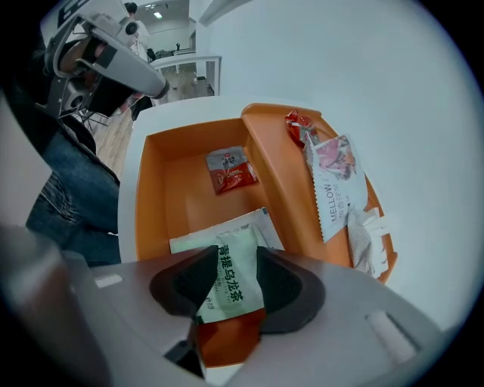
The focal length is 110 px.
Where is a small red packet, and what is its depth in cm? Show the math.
Pixel: (231, 169)
Edges: (210, 174), (248, 162)
Apparent size = sqrt((248 - 210)^2 + (174 - 162)^2) = 40 px
Real size: about 5.7 cm
Distance = focal length * real size / apparent size = 110 * 5.7 / 40 = 15.7 cm
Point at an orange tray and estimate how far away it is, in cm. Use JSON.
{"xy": [177, 203], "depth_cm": 13.5}
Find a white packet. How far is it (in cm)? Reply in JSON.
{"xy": [333, 162], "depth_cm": 9.0}
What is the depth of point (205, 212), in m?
0.134
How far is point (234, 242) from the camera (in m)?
0.113
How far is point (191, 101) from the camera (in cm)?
24.7
